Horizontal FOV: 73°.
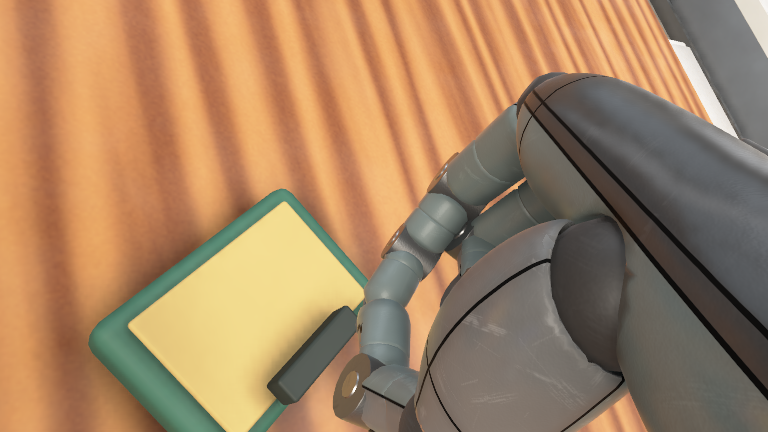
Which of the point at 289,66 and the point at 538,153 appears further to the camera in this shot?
the point at 289,66

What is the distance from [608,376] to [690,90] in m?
0.882

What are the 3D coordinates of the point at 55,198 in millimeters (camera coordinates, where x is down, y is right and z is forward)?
(-9, -163, 260)

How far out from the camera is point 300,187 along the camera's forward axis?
0.343 metres

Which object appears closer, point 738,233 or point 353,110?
point 738,233

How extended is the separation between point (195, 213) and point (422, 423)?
222 mm

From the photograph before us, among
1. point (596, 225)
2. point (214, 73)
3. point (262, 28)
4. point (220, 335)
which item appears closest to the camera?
point (596, 225)

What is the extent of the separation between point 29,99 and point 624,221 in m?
0.297

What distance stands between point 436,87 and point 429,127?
4.9 centimetres

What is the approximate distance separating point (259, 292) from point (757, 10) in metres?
1.742

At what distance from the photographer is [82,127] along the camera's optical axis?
0.919 ft

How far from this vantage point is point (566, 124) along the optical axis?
0.361 ft

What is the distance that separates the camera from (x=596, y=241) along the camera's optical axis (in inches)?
3.35

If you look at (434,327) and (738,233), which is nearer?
(738,233)

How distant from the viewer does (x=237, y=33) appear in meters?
0.363

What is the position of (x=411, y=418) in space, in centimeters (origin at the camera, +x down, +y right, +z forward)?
(4.6, 0.6, 12.0)

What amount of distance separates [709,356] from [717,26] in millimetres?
3622

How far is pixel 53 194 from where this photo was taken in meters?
0.260

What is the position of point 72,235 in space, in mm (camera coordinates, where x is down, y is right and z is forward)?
(10, -153, 257)

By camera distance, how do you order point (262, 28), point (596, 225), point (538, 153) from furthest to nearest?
1. point (262, 28)
2. point (538, 153)
3. point (596, 225)

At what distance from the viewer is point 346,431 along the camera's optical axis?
0.296 metres

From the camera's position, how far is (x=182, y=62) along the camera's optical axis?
0.330 m

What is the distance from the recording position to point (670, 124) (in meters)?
0.093
